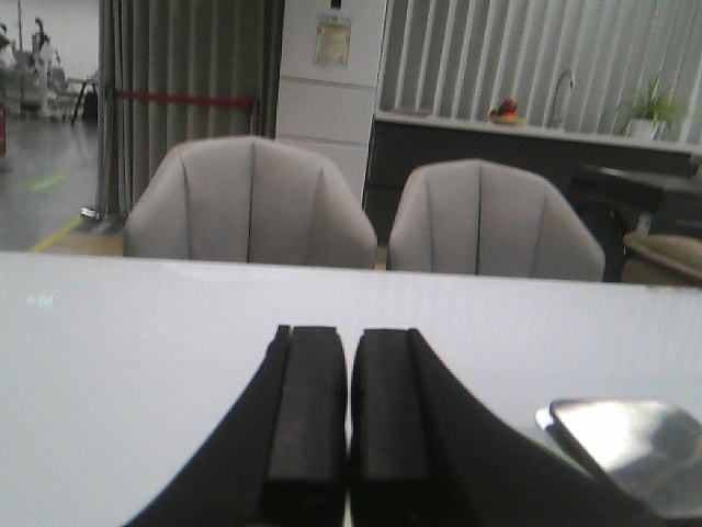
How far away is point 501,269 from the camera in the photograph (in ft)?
4.069

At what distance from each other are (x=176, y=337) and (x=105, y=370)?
0.302 feet

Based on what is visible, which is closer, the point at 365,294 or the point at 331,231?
the point at 365,294

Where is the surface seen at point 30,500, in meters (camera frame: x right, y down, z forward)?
(-0.214, 0.173, 0.359)

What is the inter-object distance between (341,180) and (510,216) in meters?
0.403

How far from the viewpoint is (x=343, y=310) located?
72.9 cm

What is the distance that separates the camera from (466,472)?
0.068 meters

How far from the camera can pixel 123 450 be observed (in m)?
0.416

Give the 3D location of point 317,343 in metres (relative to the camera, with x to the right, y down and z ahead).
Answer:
(-0.007, 0.020, 0.105)

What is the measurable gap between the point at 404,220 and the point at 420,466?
1.073 metres

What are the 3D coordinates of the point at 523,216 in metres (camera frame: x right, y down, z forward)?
(0.393, -0.051, 1.235)

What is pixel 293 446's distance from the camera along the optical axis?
0.077 m

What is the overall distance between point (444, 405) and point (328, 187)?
106.1 centimetres

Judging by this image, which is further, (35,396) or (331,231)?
(331,231)

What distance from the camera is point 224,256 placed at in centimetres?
111.5

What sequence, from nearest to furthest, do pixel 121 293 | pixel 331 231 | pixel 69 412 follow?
pixel 69 412 < pixel 121 293 < pixel 331 231

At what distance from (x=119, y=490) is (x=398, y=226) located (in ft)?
2.707

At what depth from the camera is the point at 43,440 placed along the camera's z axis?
0.417m

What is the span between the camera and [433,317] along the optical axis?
2.421 ft

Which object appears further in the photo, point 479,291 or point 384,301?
point 479,291

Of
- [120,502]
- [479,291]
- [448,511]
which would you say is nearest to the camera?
[448,511]

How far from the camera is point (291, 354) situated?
10.0 cm

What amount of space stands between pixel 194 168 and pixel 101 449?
0.737m
